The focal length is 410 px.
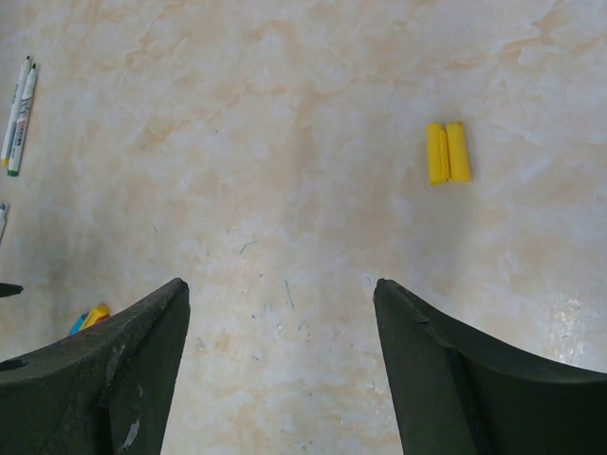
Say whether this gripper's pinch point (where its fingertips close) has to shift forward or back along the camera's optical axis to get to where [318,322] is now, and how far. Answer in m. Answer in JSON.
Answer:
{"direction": "forward", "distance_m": 0.169}

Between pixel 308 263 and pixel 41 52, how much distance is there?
419 mm

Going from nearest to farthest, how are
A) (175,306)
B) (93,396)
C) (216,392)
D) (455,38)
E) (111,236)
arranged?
(93,396), (175,306), (455,38), (216,392), (111,236)

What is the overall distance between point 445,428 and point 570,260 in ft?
0.714

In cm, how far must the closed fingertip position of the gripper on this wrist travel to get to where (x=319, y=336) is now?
18.0

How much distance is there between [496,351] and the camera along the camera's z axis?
3.27 inches

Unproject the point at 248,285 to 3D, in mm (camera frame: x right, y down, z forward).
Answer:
(-47, 49, 345)

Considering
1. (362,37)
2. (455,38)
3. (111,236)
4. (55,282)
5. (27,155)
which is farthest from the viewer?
(27,155)

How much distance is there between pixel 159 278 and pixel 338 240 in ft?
0.589

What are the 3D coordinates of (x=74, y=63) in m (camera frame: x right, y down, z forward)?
(-0.255, -0.183, 0.449)

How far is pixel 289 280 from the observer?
329 millimetres

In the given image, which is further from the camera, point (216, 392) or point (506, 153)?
point (216, 392)

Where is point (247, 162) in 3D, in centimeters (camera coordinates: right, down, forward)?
(-4.9, -5.5, 35.1)

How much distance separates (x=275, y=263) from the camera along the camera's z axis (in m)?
0.335

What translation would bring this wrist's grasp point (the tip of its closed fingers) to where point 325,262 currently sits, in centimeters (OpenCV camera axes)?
(2.4, 0.5, 16.9)

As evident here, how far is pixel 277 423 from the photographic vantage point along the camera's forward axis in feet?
1.071

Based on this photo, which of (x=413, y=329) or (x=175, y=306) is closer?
(x=413, y=329)

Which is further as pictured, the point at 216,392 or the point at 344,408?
the point at 216,392

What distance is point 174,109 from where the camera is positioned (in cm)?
38.7

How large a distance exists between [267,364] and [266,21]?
0.289 meters

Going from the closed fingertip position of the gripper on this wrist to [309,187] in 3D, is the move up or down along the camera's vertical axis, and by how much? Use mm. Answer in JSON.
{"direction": "up", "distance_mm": 53}

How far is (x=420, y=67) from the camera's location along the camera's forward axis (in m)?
0.297

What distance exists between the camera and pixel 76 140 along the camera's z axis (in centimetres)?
44.1

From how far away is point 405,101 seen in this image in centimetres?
30.0

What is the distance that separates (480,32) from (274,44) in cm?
16.1

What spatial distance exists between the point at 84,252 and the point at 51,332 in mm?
101

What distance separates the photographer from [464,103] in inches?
11.16
